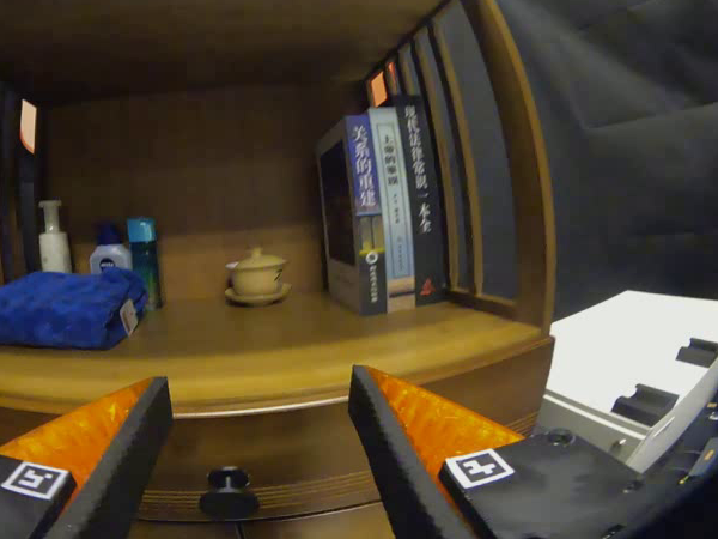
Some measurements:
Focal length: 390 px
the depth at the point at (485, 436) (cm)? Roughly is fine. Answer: It's about 10 centimetres away.
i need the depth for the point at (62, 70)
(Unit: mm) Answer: 323 millimetres.
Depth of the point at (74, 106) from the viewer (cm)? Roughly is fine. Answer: I'd estimate 44 centimetres.
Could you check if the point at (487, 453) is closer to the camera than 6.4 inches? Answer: Yes
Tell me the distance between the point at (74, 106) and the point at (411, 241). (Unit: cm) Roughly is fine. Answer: That's roughly 55 centimetres.
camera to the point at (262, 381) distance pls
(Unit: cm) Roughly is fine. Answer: Approximately 27 centimetres.
